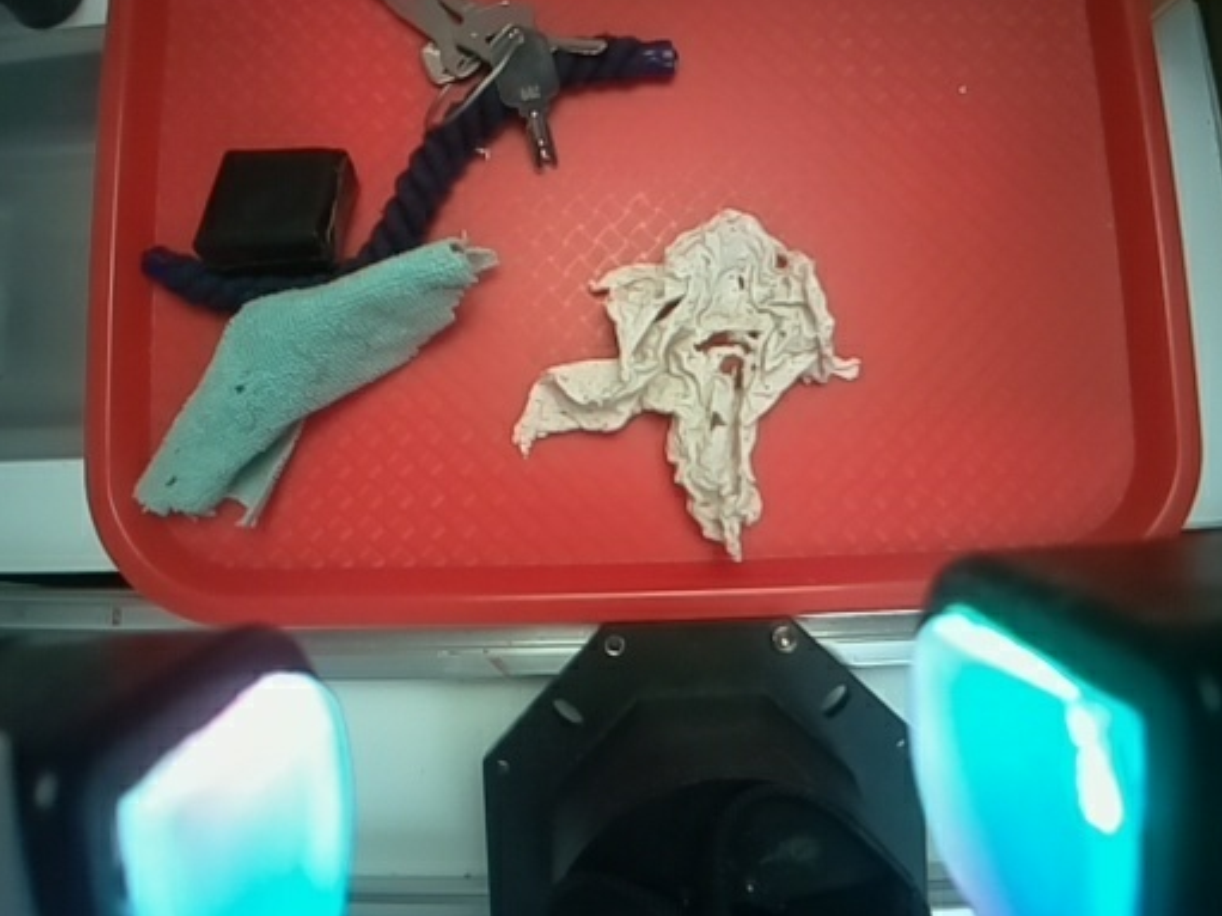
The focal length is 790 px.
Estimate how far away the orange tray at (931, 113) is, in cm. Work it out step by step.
Physical size: about 44.5 cm
Opposite edges: (94, 244), (1175, 209)
Apparent size = sqrt((1175 - 94)^2 + (244 - 209)^2) = 1082 px
Depth = focal length * physical size / apparent size = 790 * 44.5 / 1082 = 32.5 cm
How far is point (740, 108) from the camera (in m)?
0.331
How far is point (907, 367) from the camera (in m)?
0.322
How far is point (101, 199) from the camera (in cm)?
31.0
